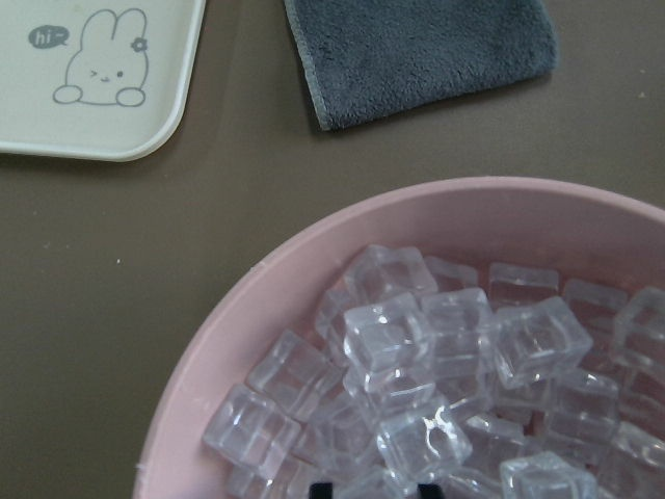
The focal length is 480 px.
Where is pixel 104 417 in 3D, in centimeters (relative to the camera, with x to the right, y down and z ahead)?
(-11.7, 8.7, 24.6)

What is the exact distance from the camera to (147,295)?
0.837 ft

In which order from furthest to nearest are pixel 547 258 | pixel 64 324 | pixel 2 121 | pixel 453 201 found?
pixel 2 121, pixel 64 324, pixel 547 258, pixel 453 201

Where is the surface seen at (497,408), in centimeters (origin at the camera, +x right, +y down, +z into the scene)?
(5.7, 5.6, 16.7)

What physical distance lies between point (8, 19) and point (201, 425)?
302 mm

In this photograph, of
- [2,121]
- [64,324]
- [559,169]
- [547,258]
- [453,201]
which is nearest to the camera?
[453,201]

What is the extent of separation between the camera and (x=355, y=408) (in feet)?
0.55

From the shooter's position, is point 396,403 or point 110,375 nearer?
point 396,403

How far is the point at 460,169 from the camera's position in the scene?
0.24 metres

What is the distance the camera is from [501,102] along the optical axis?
24.4 cm

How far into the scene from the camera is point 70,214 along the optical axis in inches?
10.69

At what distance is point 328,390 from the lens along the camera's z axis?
176 millimetres

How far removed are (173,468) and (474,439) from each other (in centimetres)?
10.0

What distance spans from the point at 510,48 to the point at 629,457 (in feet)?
0.60

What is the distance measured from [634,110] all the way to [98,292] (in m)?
0.29

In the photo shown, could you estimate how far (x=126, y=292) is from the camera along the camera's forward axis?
0.26 m

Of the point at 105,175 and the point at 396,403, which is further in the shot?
the point at 105,175

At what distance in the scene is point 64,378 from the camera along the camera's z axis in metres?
0.25

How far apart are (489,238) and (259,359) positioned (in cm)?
9.3

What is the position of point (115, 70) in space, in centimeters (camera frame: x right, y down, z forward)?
(-12.9, -10.5, 28.4)

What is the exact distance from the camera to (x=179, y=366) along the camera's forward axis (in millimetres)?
143

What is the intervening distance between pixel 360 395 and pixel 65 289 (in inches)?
7.35
